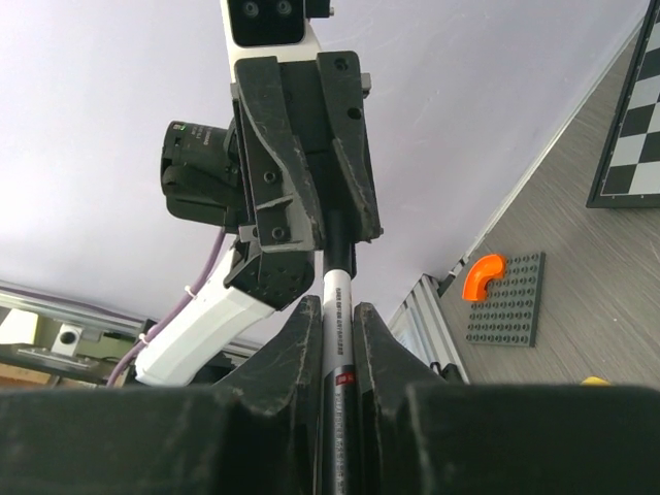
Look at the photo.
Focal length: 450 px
### Estimate depth: pixel [93, 328].
841 millimetres

### Estimate depth: pixel [146, 456].
31 millimetres

### Estimate depth: pixel [60, 221].
732 millimetres

### Estimate depth: pixel [554, 85].
660 millimetres

### Estimate depth: pixel [376, 372].
83 millimetres

### Estimate depth: pixel [408, 155].
712 millimetres

### How far does the camera sit from pixel [620, 348]?
448 millimetres

